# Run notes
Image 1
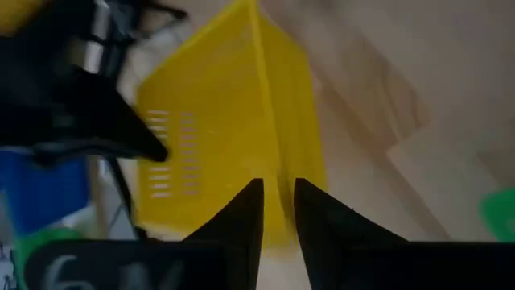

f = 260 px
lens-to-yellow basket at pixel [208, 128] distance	232 mm
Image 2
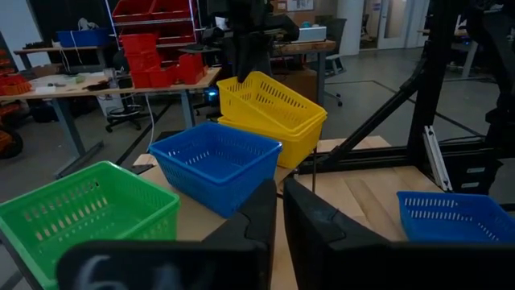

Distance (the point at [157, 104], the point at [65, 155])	1563 mm
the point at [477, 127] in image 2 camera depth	2818 mm
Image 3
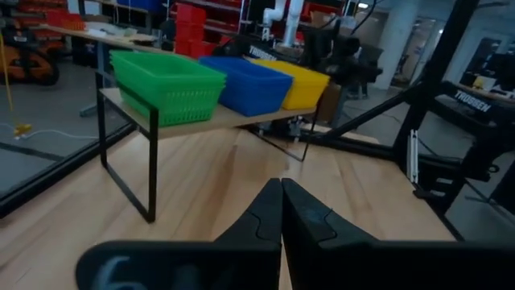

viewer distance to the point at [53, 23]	2254 mm
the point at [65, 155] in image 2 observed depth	2769 mm
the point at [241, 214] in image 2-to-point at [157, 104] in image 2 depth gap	3971 mm
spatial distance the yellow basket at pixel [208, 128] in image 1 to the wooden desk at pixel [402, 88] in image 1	159 mm
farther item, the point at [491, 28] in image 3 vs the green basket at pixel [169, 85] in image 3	The point at [491, 28] in image 3
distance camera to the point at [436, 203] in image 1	188 mm
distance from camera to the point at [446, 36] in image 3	635 mm
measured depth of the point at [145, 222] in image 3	383 mm
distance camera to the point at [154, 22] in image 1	425 mm
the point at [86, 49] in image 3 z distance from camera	3773 mm
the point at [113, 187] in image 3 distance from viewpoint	441 mm
